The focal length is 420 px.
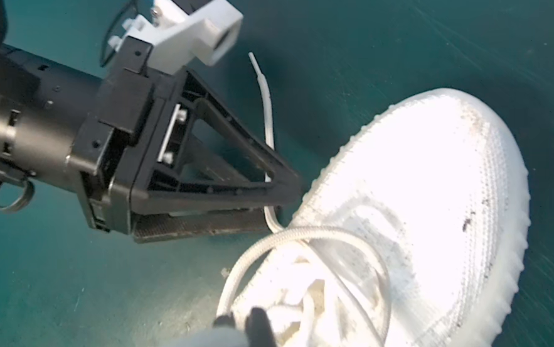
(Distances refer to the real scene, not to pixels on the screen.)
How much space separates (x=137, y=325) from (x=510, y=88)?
0.25 meters

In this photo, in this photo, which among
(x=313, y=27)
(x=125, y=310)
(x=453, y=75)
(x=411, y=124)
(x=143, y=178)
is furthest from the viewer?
(x=125, y=310)

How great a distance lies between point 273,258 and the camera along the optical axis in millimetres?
205

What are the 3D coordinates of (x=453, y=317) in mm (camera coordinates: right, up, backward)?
(67, -50, -184)

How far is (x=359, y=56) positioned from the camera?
0.810 ft

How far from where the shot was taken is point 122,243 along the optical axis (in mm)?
299

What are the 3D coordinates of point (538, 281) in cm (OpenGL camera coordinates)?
(10.7, -3.9, -19.9)

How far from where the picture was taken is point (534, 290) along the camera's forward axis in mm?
199

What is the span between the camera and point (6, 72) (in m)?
0.16

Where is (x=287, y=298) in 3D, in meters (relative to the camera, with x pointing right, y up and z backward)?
(0.003, -0.047, -0.191)

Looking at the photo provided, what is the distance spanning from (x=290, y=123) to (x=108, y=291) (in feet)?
0.55

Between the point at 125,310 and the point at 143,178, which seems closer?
the point at 143,178

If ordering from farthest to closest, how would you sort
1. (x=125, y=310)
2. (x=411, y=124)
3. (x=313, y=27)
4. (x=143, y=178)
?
(x=125, y=310) > (x=313, y=27) > (x=411, y=124) > (x=143, y=178)

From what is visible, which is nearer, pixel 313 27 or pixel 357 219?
pixel 357 219

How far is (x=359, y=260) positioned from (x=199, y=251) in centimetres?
11.6

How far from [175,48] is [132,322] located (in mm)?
170

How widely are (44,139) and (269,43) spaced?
15.5 cm

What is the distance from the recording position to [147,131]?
0.577 feet

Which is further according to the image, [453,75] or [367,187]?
[453,75]

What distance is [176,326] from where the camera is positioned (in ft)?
0.88

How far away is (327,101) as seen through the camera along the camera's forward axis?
251 mm

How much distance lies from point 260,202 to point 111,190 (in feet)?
0.23

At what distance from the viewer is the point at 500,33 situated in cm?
21.8
